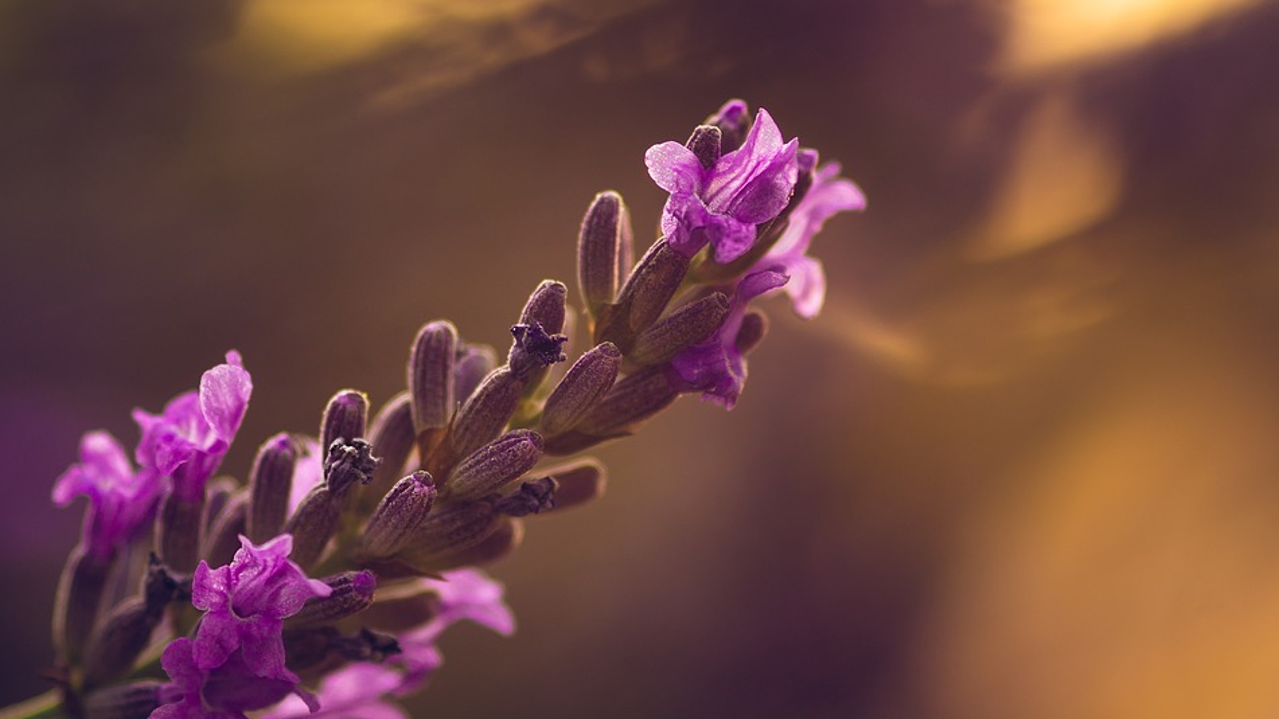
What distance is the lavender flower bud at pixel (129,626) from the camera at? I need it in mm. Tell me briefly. Close to 72 mm.
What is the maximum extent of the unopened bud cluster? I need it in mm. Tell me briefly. 43 mm or so.
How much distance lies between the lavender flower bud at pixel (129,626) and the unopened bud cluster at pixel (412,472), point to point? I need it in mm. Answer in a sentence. The distance is about 15 mm.
